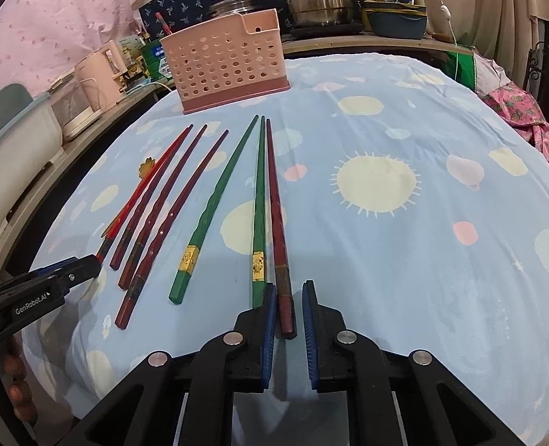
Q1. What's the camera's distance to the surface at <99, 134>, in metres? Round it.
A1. Roughly 0.48 metres.

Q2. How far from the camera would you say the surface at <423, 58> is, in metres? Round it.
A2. Roughly 0.59 metres.

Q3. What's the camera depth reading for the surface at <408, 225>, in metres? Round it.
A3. Roughly 0.14 metres.

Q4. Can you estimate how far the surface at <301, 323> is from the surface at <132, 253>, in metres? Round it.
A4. Roughly 0.14 metres.

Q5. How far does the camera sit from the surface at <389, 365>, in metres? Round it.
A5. Roughly 0.06 metres.

